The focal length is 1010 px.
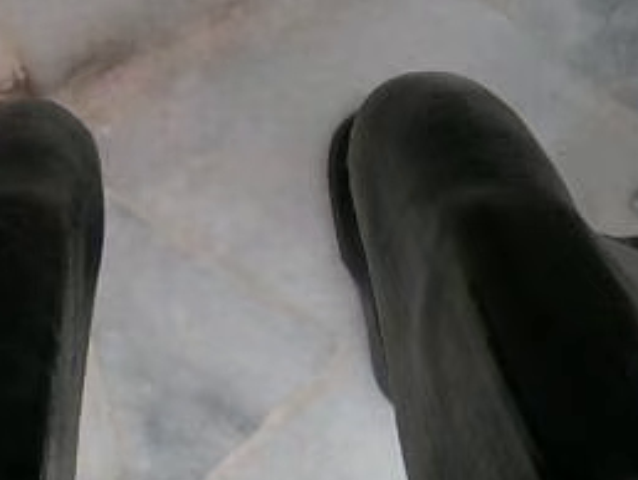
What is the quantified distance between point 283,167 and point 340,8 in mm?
106

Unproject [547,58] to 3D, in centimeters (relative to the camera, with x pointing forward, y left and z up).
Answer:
(65.1, -14.2, 11.5)

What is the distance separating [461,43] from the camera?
64.2 centimetres

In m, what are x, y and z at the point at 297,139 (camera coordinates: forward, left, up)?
(0.641, 0.014, 0.063)

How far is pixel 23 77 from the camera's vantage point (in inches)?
24.22

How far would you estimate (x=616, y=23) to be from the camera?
2.139 feet

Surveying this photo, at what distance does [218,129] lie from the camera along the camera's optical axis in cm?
63.4

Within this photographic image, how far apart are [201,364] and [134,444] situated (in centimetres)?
6.9

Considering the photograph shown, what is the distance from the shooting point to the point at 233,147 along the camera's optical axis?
0.64 m

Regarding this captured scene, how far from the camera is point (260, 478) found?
0.68 metres

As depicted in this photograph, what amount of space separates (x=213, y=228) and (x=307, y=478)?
0.575 ft

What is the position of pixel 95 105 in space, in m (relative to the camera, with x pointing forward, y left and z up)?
(0.623, 0.142, 0.084)

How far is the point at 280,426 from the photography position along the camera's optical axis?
26.68 inches

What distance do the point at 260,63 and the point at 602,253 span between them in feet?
1.85

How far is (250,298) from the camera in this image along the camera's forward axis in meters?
0.66

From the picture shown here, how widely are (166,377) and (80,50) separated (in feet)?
0.72

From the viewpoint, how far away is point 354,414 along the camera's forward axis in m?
0.68

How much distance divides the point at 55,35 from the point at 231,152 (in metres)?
0.13
